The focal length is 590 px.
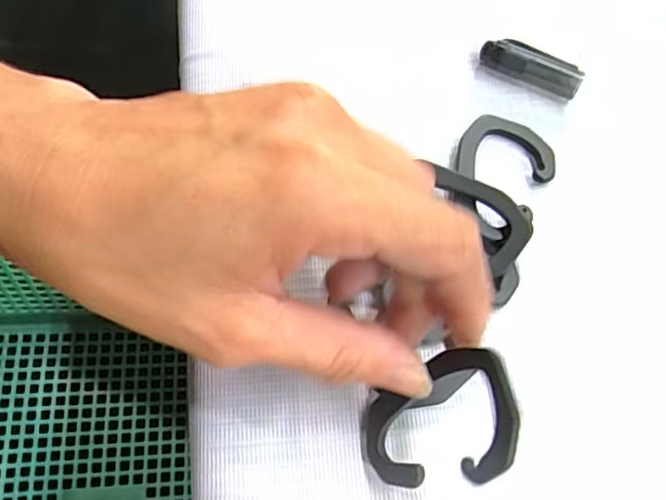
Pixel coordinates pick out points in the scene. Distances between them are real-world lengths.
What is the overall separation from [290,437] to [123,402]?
7.99 inches

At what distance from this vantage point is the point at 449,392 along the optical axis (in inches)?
7.47

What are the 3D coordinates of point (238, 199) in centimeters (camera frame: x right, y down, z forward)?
(-1.9, -1.0, 12.2)

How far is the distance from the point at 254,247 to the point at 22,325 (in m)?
0.293

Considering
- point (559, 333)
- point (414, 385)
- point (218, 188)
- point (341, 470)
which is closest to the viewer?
point (218, 188)

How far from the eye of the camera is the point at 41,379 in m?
0.351

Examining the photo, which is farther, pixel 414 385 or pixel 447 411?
pixel 447 411

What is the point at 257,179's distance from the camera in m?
0.122

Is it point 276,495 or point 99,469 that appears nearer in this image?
point 276,495

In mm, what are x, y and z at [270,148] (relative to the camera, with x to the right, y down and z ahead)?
(-13, -21, 124)

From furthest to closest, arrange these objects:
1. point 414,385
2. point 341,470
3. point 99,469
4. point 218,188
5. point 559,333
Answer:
1. point 99,469
2. point 559,333
3. point 341,470
4. point 414,385
5. point 218,188

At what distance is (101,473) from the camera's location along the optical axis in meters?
0.338

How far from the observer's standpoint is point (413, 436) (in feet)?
0.612

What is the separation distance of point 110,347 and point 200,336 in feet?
0.825

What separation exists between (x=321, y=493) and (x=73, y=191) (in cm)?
11.4

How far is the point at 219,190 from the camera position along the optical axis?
12.2cm

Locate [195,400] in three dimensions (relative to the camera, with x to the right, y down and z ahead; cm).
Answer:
(-4.4, 4.8, 18.9)

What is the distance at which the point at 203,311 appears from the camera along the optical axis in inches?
5.30

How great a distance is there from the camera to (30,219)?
5.14 inches

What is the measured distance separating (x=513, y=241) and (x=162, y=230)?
0.124m

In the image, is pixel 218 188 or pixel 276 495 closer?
pixel 218 188

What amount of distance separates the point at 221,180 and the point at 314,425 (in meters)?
0.096

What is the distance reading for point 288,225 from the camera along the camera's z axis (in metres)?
0.122
